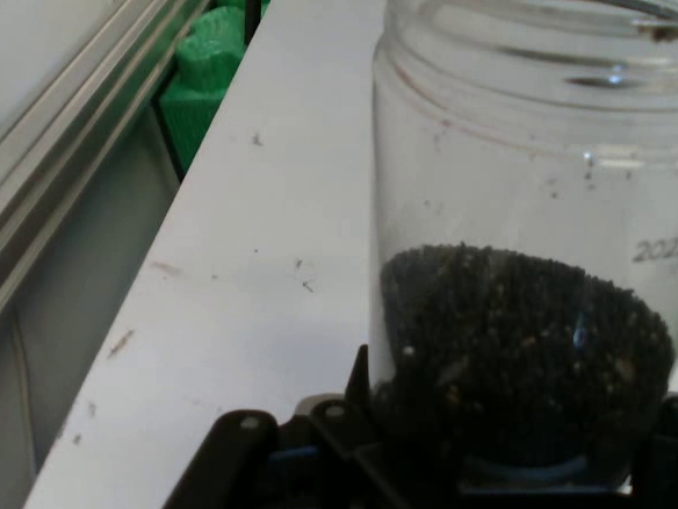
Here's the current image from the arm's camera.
far object the point at (5, 379) vs the point at (210, 350): the point at (5, 379)
range to the point at (258, 113): 51.0 cm
viewer distance to the point at (105, 178): 73.7 cm
the point at (120, 256) camera range: 77.1 cm
